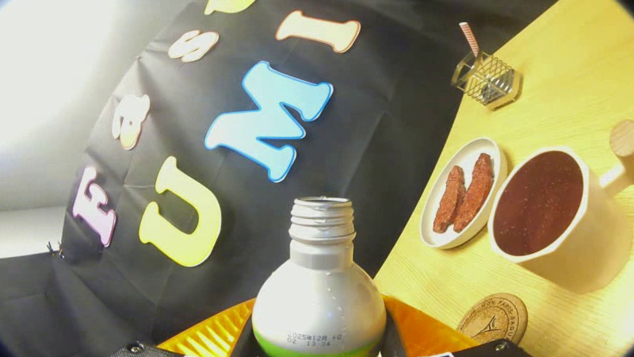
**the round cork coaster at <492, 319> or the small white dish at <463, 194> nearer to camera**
The round cork coaster is closer to the camera.

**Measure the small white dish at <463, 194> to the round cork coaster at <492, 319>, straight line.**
Around 246 millimetres, point to point.

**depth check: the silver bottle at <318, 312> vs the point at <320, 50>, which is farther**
The point at <320, 50> is the farther one.

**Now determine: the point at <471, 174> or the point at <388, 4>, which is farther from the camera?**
The point at <388, 4> is deeper.

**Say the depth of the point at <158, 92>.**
I'd estimate 775 millimetres.

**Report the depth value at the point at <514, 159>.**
That's 292 millimetres.

